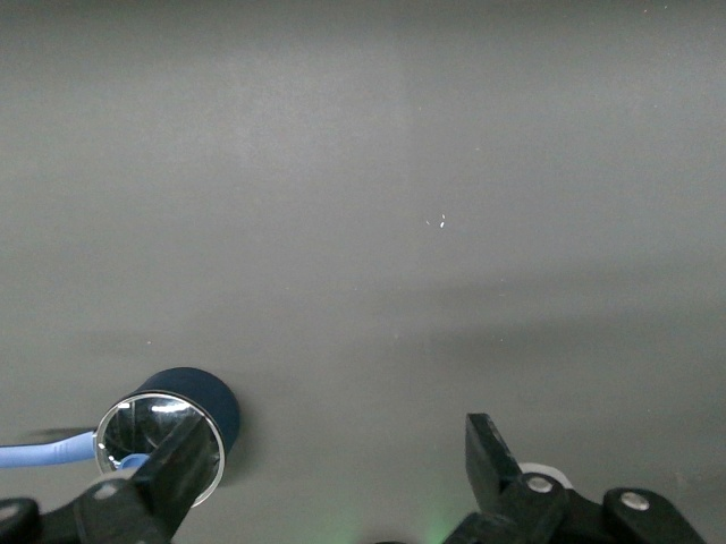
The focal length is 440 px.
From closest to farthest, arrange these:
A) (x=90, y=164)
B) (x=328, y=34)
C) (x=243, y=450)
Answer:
(x=328, y=34) < (x=90, y=164) < (x=243, y=450)

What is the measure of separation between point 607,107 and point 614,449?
1.583 ft

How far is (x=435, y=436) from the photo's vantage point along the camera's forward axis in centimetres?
64.9

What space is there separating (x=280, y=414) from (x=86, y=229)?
0.37 m

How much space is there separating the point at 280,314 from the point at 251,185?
7.06 inches

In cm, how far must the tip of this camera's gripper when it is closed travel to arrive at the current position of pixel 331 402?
49.4

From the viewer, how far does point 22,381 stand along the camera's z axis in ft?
2.12

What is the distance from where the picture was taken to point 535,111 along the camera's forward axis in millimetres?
542

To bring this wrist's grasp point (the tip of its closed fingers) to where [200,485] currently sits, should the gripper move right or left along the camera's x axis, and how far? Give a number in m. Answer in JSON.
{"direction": "left", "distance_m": 0.045}

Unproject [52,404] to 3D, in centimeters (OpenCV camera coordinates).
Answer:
(-47.2, 19.2, 65.5)

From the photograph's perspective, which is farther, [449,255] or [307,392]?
[307,392]

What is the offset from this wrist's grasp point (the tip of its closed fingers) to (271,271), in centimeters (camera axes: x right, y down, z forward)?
(-11.9, -6.9, 43.5)

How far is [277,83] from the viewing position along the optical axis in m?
0.54

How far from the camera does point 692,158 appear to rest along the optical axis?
549 millimetres

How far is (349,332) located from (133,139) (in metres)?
0.38

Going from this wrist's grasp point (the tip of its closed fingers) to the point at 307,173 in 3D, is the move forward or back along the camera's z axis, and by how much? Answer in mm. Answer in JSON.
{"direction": "forward", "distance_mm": 404}

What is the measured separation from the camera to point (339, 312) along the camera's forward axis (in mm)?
610

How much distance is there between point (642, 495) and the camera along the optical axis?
0.316 ft

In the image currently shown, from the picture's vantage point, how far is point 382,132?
0.55 meters

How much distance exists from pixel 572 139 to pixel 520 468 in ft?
1.74

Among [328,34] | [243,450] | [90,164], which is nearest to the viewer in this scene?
[328,34]

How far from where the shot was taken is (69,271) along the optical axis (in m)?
0.61

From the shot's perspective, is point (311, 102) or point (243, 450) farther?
point (243, 450)

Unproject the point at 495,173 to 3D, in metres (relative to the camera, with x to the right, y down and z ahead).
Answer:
(0.164, -0.132, 0.561)

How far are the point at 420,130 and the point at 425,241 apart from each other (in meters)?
0.14

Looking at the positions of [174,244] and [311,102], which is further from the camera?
[174,244]

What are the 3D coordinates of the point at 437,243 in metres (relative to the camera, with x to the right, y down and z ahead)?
(0.093, -0.045, 0.585)
